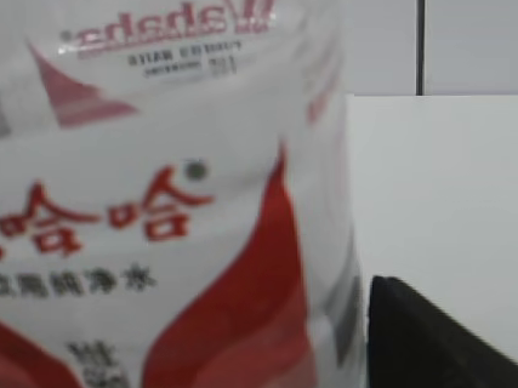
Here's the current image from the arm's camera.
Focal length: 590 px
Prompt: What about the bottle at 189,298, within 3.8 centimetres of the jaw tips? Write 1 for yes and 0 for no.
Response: 0

